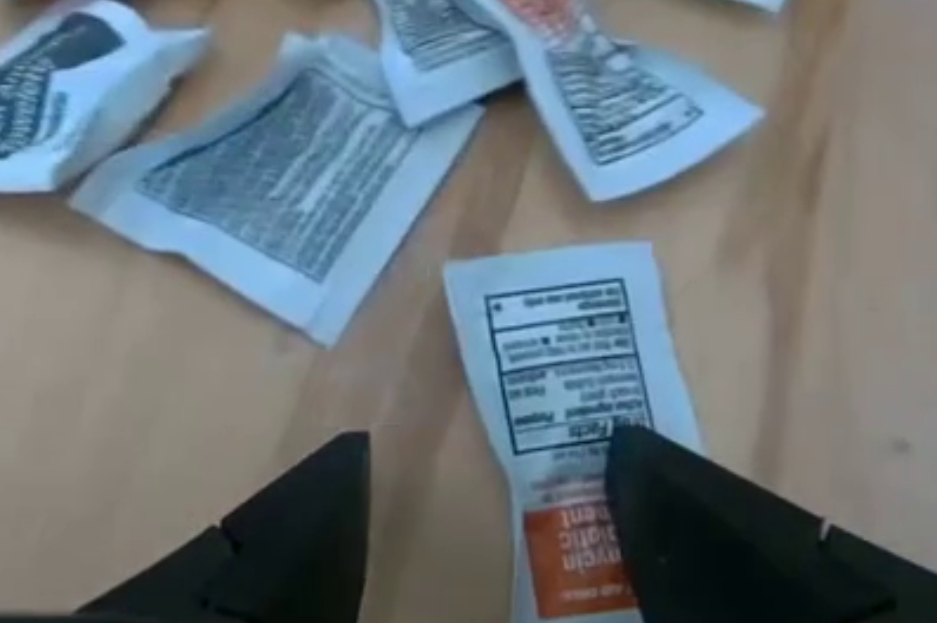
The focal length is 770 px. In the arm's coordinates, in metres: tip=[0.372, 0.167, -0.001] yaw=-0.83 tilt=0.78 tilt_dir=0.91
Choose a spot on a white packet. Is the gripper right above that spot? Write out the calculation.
White packet: at (560, 319)
Going straight down, the gripper lands at: (495, 461)
Gap right in the picture ≈ 0.012 m
Gap up in the picture ≈ 0.022 m
Picture right, in the arm's axes = (cos(yaw), sin(yaw)) = (cos(-0.83), sin(-0.83)) = (0.675, -0.738)
Picture up, in the arm's axes = (-sin(yaw), cos(yaw)) = (0.738, 0.675)
Move = gap right × picture right + gap up × picture up = 0.012 × (0.675, -0.738) + 0.022 × (0.738, 0.675) = (0.024, 0.006) m
New position = tip + move = (0.372, 0.167) + (0.024, 0.006) = (0.396, 0.173) m
Length of the move = √(0.024² + 0.006²) = 0.025 m
Lined up (within 0.02 m)? 0.025 ≥ 0.02, so no
